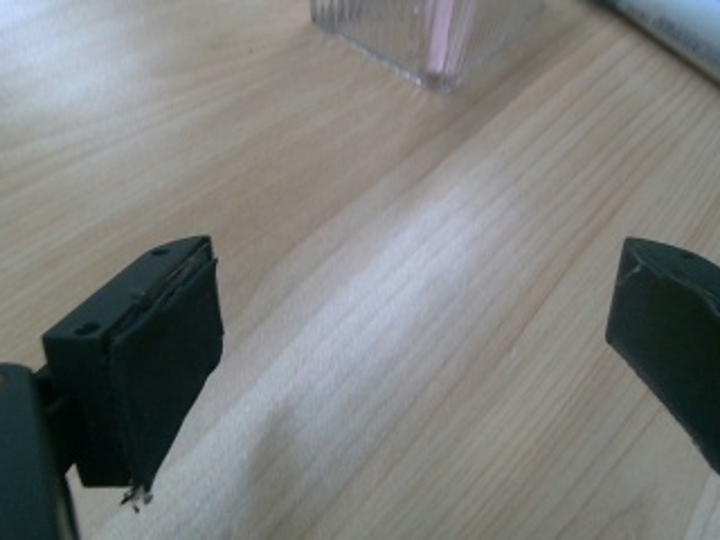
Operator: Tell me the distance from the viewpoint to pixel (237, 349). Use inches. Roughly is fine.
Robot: About 6 in from the camera.
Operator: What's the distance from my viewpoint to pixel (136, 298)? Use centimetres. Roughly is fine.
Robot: About 8 cm.
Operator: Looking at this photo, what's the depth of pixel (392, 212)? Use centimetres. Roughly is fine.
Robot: 18 cm.
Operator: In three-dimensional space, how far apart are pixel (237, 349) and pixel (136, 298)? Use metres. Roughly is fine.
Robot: About 0.08 m apart.
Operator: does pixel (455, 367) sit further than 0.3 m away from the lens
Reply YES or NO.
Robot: NO
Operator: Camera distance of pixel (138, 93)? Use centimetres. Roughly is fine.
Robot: 20 cm.
